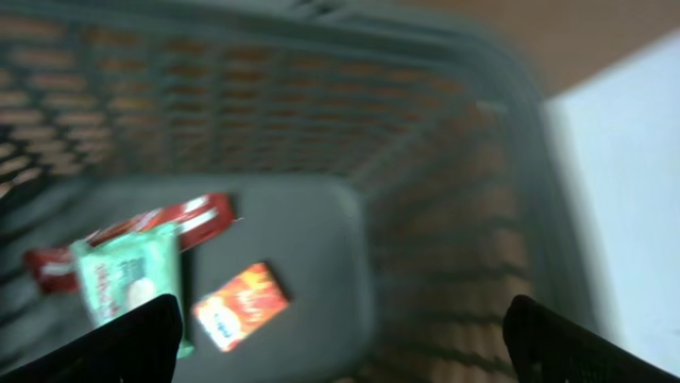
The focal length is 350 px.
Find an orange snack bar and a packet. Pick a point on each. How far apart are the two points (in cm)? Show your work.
Orange snack bar: at (239, 307), depth ≈ 35.3 cm
Packet: at (125, 267), depth ≈ 30.5 cm
Gap in the image plane ≈ 10.2 cm
Depth gap = 35.3 − 30.5 = 4.8 cm
Straight-line distance = √(gap in the image plane² + depth gap²) = √(10.2² + 4.8²) = 11.3 cm
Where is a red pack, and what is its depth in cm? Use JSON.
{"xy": [204, 217], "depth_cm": 36.3}
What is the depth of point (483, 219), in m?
0.273
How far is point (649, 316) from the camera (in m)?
0.434
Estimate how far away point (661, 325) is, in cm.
42.4
